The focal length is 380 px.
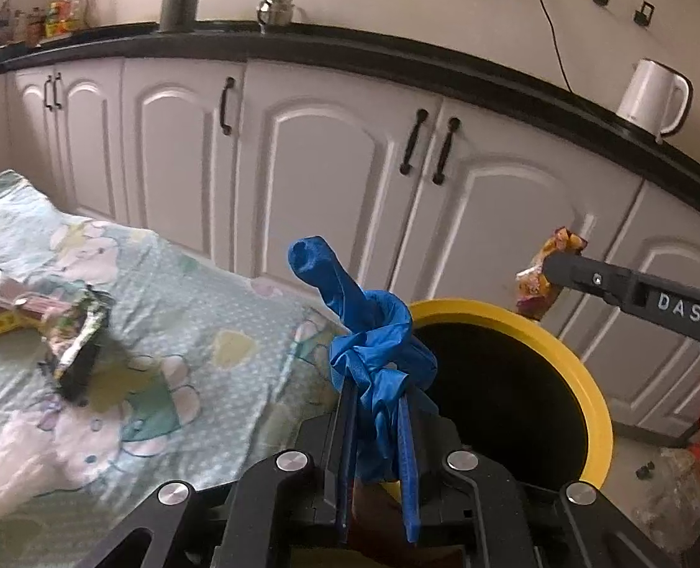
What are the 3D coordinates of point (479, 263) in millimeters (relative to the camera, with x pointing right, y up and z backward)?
(256, 42, -725)

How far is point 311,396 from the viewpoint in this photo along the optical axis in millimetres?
246

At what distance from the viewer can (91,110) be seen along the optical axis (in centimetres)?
83.4

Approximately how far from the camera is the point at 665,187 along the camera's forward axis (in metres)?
0.49

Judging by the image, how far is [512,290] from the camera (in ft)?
2.40

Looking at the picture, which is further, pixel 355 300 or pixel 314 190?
pixel 314 190

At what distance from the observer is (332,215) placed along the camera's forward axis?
0.78 metres

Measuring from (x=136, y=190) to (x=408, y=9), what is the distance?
95.9cm

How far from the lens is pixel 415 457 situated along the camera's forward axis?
0.07 meters

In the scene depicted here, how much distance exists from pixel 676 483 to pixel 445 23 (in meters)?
1.44

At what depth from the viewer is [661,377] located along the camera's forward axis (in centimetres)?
70.2

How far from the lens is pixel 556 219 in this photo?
0.62m

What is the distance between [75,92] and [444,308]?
3.877 ft

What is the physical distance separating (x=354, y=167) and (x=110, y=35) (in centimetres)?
97.7

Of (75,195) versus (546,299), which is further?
(75,195)

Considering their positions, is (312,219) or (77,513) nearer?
(77,513)

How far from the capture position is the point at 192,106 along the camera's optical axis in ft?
2.43

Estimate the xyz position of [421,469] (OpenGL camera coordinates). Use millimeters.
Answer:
(14, -38, -72)

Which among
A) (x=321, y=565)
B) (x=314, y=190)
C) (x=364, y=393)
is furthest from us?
(x=314, y=190)

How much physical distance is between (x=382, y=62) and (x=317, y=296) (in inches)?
21.60

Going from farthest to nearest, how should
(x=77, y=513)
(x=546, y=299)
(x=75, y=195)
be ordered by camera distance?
(x=75, y=195), (x=546, y=299), (x=77, y=513)

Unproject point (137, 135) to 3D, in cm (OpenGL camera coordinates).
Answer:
(-55.4, 38.9, -83.0)

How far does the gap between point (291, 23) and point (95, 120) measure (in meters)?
0.69
